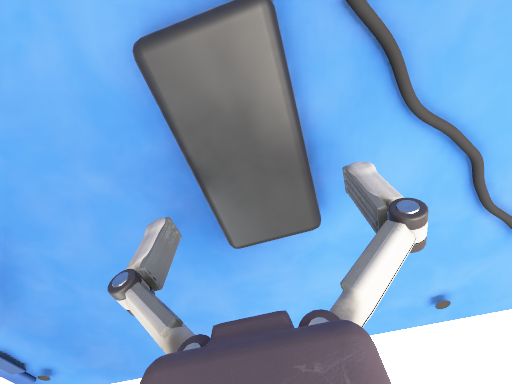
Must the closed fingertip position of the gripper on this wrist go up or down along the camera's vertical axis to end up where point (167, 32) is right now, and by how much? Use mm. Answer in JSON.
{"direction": "up", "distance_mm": 76}

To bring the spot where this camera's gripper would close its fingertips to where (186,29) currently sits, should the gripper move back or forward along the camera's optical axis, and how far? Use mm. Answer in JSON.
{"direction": "back", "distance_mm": 23}

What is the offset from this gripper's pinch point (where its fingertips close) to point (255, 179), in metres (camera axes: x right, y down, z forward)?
(0.000, -0.013, 0.016)

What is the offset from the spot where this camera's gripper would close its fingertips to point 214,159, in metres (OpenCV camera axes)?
(-0.024, -0.024, 0.009)

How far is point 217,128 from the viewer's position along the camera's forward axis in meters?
0.129

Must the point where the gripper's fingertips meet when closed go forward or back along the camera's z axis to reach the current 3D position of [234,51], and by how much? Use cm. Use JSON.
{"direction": "back", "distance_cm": 1.9}

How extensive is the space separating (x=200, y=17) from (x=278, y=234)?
0.424 feet

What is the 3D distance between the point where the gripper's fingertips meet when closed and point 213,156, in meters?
0.036

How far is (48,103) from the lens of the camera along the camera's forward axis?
0.135 metres

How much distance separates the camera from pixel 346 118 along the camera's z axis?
0.144 meters

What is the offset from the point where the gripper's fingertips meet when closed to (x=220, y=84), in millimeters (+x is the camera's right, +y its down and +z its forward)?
(-17, -58, -12)

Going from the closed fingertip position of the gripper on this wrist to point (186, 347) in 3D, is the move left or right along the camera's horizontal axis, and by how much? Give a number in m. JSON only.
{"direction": "left", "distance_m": 0.019}

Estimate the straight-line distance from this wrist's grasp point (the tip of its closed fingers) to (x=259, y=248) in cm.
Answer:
7.9

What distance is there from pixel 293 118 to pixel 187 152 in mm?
61

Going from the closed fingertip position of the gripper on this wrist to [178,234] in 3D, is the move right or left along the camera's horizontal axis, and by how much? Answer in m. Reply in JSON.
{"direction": "left", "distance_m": 0.043}

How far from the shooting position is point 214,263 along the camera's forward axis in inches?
8.08

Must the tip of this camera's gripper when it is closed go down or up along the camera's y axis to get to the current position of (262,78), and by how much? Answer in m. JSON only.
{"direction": "up", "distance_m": 0.060}

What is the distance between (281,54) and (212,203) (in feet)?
0.300

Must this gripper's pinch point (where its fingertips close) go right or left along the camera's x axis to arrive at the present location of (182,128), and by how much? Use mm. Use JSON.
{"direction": "left", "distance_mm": 39}

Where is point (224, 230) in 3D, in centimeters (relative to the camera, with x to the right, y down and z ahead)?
(-2.2, 2.6, 16.7)
